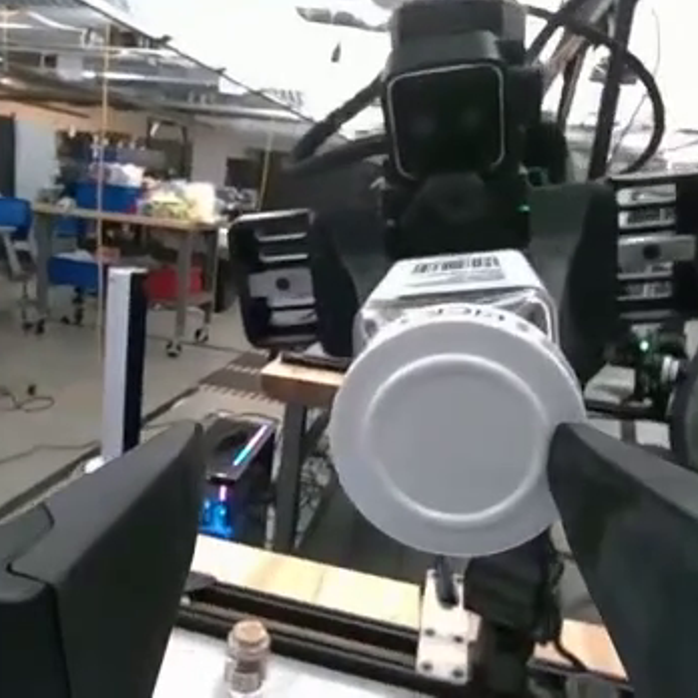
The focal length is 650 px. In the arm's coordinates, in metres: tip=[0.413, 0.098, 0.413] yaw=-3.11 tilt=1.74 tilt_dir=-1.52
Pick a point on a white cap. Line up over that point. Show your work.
White cap: pixel (458, 396)
Where the gripper would land: (387, 455)
Offset right in the image ≈ 0.011 m
Offset up in the image ≈ -0.001 m
Image right, in the arm's axes = (cos(yaw), sin(yaw)) = (cos(-3.11), sin(-3.11)) = (-1.000, -0.032)
Image up, in the arm's axes = (-sin(yaw), cos(yaw)) = (0.032, -1.000)
Move = offset right × image right + offset up × image up = 0.011 × (-1.000, -0.032) + (-0.001) × (0.032, -1.000) = (-0.011, 0.001) m
New position = tip + move = (0.413, 0.098) + (-0.011, 0.001) = (0.402, 0.099) m
Distance to move = √((-0.011)² + 0.001²) = 0.011 m
Lined up before moving (within 0.02 m)? 0.011 < 0.02, so yes
